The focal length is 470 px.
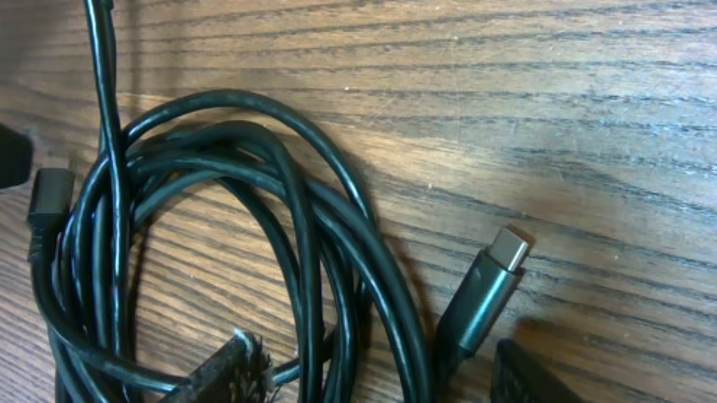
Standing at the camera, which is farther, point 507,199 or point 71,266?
point 71,266

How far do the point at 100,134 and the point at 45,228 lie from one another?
36 millimetres

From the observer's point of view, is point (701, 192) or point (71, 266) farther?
point (71, 266)

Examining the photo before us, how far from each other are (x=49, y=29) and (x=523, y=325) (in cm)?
20.4

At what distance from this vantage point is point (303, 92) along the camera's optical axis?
13.7 centimetres

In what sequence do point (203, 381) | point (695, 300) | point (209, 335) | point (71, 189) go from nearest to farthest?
point (203, 381) < point (695, 300) < point (209, 335) < point (71, 189)

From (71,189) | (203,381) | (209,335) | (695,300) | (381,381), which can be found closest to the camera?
(203,381)

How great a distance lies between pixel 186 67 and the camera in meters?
0.16

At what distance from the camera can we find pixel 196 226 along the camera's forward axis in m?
0.15

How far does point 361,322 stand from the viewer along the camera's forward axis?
12.4 cm

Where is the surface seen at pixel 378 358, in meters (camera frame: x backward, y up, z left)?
(-0.122, -0.040, -0.005)

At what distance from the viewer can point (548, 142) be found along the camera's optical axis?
0.11 m

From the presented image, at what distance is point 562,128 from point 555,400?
6.4 centimetres

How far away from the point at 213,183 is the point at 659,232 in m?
0.12

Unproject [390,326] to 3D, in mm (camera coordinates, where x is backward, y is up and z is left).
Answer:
(-111, -29, -8)

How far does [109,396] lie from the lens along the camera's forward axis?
0.14 m

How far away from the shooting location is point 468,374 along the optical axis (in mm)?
112

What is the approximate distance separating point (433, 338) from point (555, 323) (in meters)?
0.03

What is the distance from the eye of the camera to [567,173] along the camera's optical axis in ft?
0.35

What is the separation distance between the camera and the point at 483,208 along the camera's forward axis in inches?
4.46

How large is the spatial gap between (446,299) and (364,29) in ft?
0.25

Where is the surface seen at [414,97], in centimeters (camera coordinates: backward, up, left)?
(-12.3, 2.7, -1.5)

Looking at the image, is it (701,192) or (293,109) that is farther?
(293,109)
